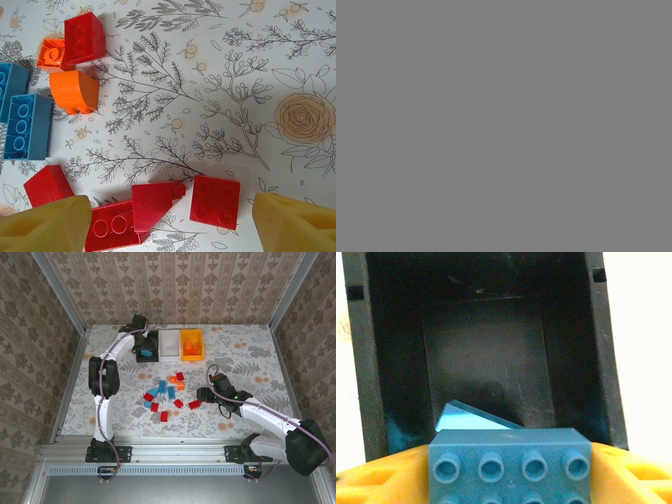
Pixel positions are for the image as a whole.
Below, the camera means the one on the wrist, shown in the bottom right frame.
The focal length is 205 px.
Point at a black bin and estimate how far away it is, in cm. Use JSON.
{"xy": [367, 383], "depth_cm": 8.7}
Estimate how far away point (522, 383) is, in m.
0.169
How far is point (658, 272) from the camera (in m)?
0.183
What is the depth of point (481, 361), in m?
0.166
